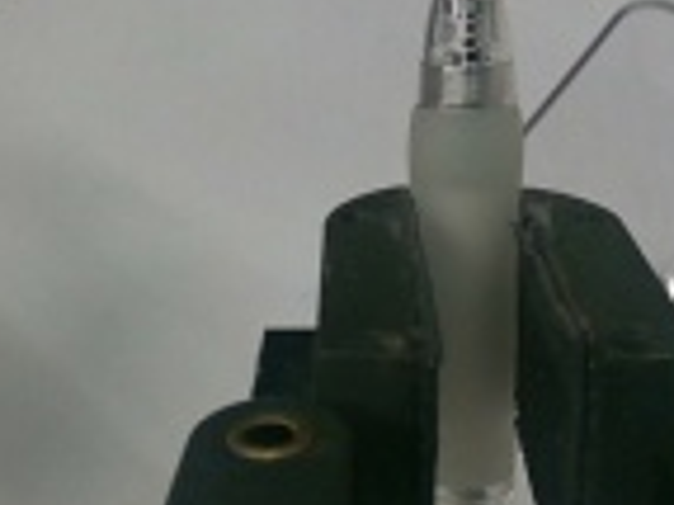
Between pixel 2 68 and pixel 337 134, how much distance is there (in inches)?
6.53

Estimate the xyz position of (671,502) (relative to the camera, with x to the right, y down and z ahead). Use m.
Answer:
(0.025, 0.018, 0.075)

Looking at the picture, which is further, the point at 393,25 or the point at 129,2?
the point at 129,2

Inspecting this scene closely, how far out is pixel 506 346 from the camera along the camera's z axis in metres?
0.102

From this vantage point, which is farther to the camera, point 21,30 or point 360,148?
point 21,30

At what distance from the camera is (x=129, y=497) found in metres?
0.302

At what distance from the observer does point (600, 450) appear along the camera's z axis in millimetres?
77

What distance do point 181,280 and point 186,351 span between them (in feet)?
0.088

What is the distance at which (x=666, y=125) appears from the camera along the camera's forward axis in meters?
0.216

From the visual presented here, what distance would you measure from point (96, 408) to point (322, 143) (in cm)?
11.3

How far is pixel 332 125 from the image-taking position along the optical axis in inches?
13.85

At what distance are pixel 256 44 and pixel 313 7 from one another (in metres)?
0.026

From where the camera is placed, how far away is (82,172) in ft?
1.252

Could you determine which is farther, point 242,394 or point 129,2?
point 129,2

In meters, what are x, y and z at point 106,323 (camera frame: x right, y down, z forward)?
(-0.076, 0.023, 0.340)

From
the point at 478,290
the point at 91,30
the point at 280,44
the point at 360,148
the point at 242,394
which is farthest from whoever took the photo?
the point at 91,30

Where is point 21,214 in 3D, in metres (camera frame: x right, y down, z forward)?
(-0.116, -0.014, 0.380)

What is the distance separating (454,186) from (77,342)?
0.865 ft

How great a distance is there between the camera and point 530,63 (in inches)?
13.17

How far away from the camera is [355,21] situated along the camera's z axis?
0.373 metres

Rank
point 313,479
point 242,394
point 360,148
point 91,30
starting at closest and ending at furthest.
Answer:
1. point 313,479
2. point 242,394
3. point 360,148
4. point 91,30

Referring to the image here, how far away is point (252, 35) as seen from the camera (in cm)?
38.9

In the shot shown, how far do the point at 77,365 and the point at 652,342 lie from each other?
282 mm
